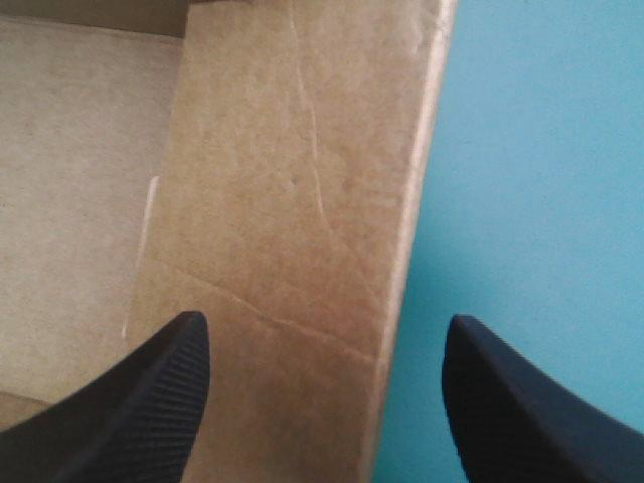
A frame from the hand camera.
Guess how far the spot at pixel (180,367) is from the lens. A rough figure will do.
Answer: About 10 cm.
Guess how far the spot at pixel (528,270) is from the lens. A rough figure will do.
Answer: About 21 cm.
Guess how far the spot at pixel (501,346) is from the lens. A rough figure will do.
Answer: About 10 cm.
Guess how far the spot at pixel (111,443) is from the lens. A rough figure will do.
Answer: About 7 cm.
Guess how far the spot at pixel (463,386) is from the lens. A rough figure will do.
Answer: About 11 cm.
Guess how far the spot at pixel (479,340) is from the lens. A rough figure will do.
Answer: About 10 cm.
